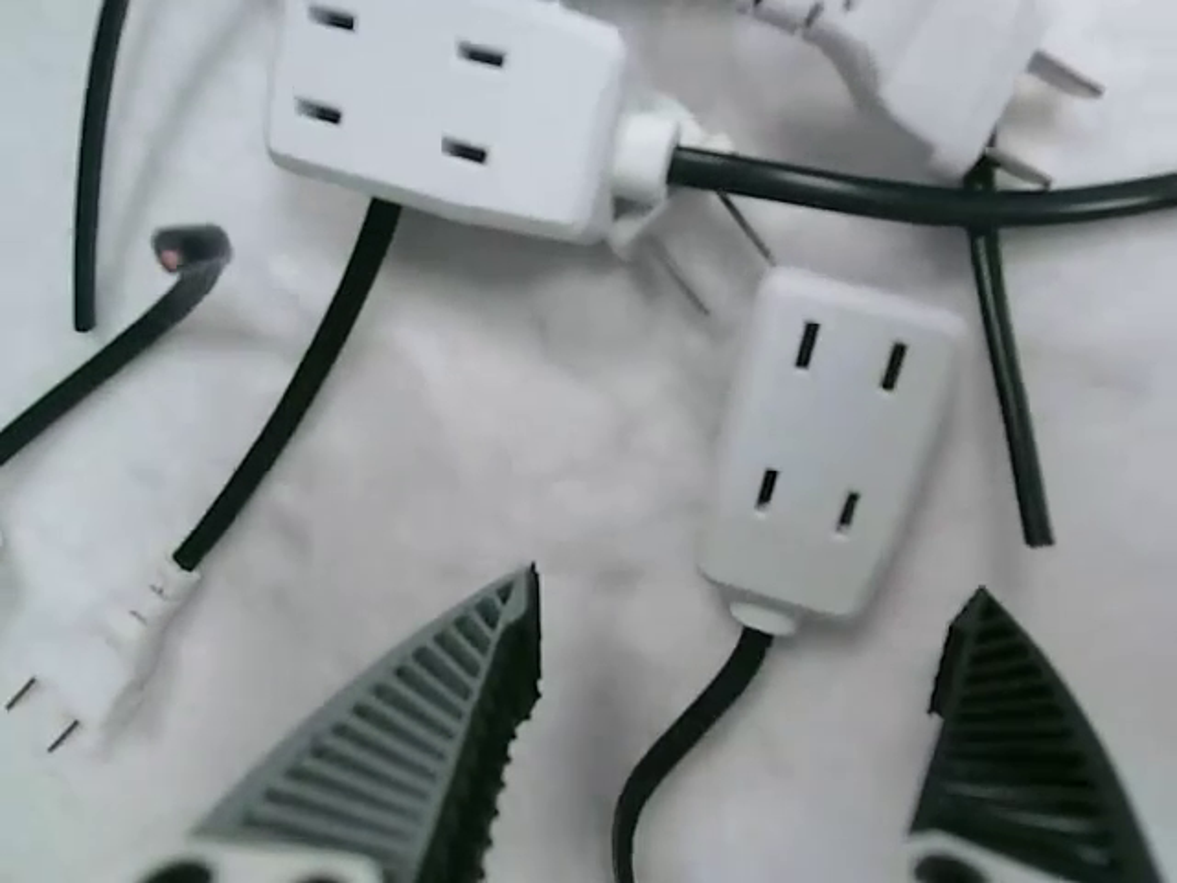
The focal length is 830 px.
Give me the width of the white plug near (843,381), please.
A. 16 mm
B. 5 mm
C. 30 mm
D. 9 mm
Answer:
C.
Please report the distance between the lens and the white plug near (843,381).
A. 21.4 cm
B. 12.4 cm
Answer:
B.
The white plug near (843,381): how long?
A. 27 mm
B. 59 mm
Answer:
B.
